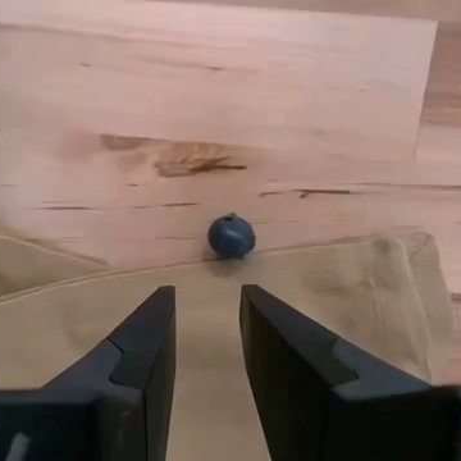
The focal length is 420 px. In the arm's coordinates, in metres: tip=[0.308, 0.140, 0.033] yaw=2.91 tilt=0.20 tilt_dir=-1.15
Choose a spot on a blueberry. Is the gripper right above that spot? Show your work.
Blueberry: at (229, 237)
Going straight down, the gripper lands at: (217, 265)
Gap right in the image: about 0.005 m
Gap up in the image: about 0.010 m
Image right, in the arm's axes = (cos(yaw), sin(yaw)) = (cos(2.91), sin(2.91)) = (-0.973, 0.230)
Image up, in the arm's axes = (-sin(yaw), cos(yaw)) = (-0.230, -0.973)
Move = gap right * image right + gap up * image up = 0.005 * (-0.973, 0.230) + 0.010 * (-0.230, -0.973) = (-0.007, -0.009) m
New position = tip + move = (0.308, 0.140) + (-0.007, -0.009) = (0.301, 0.131) m
Distance to move = sqrt((-0.007)^2 + (-0.009)^2) = 0.011 m
Lined up (within 0.02 m)? 0.011 < 0.02, so yes
